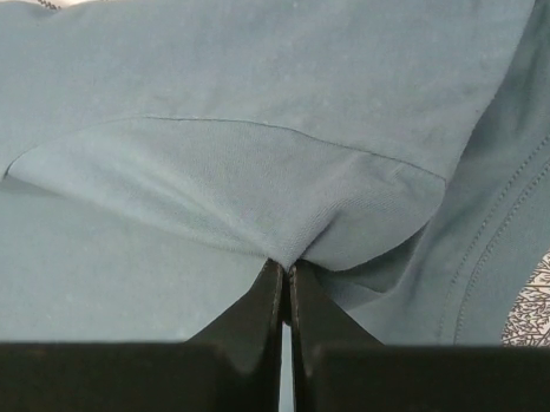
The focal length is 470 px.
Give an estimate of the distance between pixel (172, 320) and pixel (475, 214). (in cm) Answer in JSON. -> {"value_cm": 18.5}
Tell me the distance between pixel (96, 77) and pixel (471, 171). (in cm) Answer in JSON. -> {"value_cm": 18.8}
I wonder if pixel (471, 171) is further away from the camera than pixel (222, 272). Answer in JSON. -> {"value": false}
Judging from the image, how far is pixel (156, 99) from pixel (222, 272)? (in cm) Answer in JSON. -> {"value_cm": 9.9}
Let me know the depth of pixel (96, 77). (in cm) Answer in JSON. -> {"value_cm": 24.1}
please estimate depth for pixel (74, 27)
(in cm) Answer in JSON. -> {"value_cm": 25.1}
